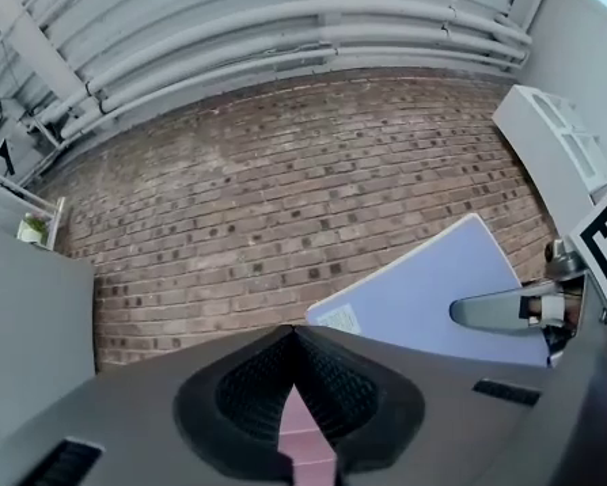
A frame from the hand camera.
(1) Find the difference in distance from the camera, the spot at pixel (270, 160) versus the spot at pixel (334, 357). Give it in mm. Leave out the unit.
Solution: 808
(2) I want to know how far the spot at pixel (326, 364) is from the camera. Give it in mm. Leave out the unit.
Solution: 84
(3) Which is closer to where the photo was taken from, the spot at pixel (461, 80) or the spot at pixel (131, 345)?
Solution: spot at pixel (131, 345)
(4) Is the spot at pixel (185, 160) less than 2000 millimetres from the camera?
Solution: Yes.
